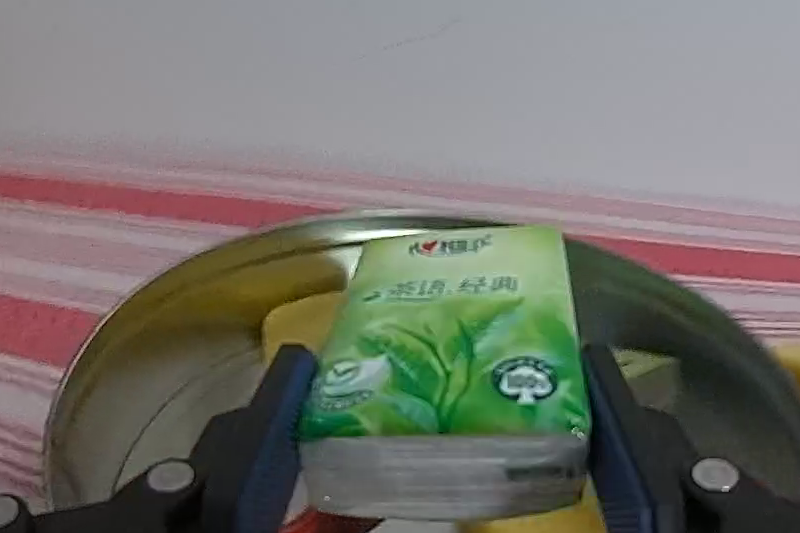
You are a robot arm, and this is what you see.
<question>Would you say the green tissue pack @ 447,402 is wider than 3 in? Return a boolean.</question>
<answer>false</answer>
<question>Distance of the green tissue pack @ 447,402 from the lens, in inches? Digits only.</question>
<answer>4</answer>
